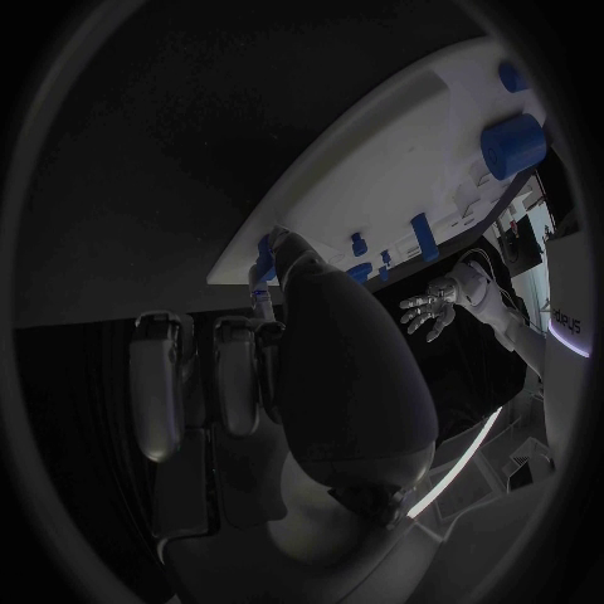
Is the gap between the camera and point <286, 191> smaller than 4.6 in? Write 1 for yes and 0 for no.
1

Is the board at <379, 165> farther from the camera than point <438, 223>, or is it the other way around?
Point <438, 223>, I'd say.

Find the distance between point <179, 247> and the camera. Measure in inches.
It's roughly 4.5 in from the lens.

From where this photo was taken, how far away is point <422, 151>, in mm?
The camera is 68 mm from point <422, 151>.

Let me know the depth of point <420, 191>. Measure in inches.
It's 4.1 in away.

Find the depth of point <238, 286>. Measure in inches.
Close to 8.7 in.

